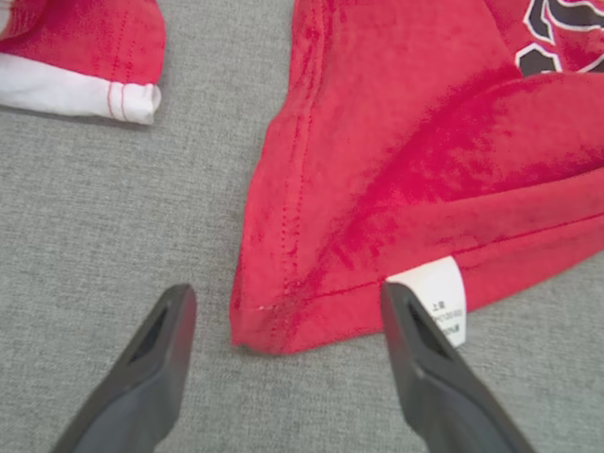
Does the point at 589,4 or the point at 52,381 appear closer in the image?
the point at 52,381

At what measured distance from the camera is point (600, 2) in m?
0.239

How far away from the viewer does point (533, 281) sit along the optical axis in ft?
0.554

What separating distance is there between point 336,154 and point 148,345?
3.53 inches

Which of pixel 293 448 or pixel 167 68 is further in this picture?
pixel 167 68

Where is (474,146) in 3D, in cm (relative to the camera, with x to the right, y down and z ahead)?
(6.5, -3.0, 17.7)

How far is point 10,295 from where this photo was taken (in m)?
0.145

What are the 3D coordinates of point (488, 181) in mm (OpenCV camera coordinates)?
(69, -17, 174)

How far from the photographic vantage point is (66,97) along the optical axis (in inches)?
6.67

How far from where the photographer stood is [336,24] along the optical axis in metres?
0.197

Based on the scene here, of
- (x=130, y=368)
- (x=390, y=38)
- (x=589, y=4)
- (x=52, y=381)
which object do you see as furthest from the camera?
(x=589, y=4)

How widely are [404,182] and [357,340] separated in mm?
60

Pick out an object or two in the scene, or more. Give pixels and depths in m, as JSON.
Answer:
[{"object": "white care label", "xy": [442, 295], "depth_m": 0.152}]

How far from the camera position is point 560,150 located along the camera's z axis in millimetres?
175

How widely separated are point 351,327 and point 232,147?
0.082 metres

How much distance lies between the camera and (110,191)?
0.165 metres

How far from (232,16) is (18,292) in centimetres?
15.2

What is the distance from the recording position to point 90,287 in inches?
5.87
